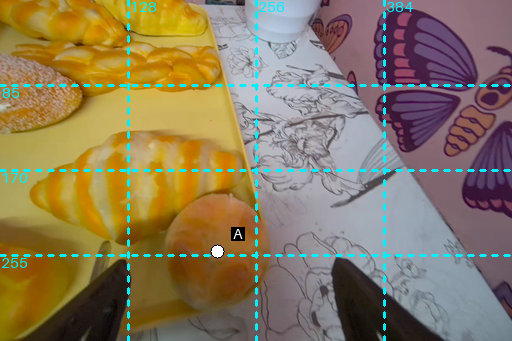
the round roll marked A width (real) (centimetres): 6.5
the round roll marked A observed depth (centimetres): 12.6
